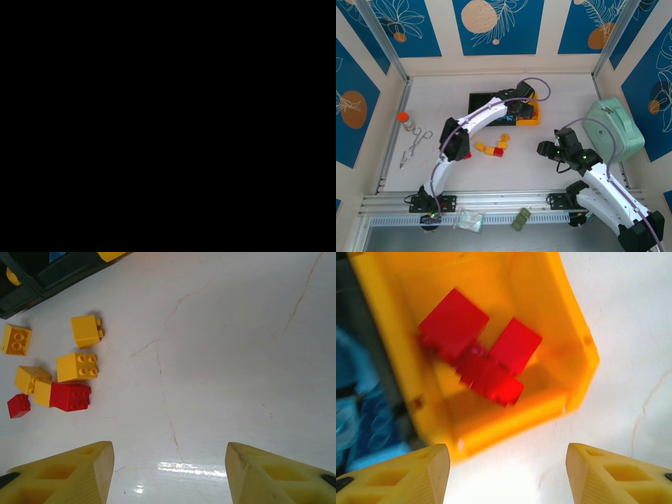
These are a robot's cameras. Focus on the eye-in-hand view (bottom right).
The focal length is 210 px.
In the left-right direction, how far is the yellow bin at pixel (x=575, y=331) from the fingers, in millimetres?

Should be 45 mm right.

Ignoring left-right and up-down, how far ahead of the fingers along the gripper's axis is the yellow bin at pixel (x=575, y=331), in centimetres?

6.8 cm ahead.

